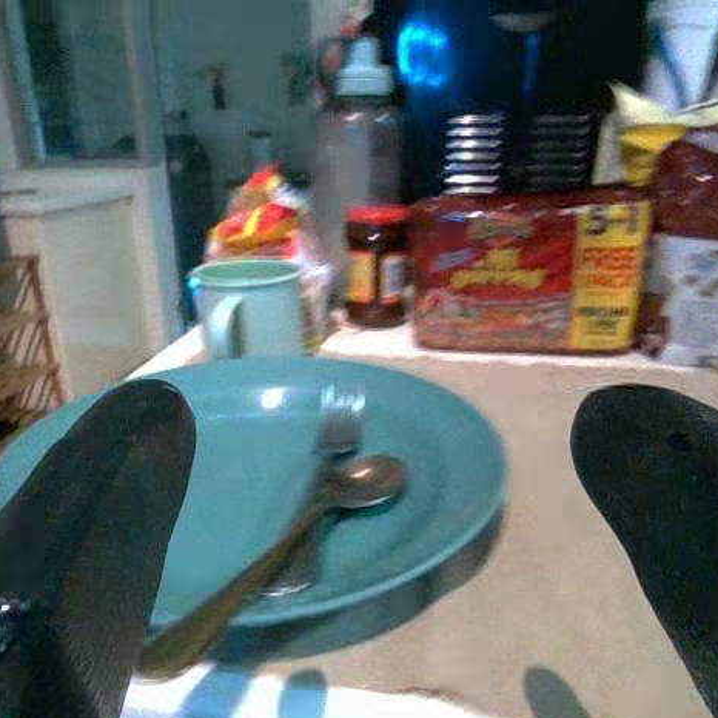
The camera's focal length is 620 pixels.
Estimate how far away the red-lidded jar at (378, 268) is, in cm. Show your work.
True size ~ 10.7 cm
Edge pixels: (378, 205), (378, 325)
Apparent size = 325 - 205 = 120 px
Depth = focal length * true size / apparent size = 620 * 10.7 / 120 = 55.3 cm
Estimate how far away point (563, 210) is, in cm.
46.3
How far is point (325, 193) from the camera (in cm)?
61.4
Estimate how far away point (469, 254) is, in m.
0.483
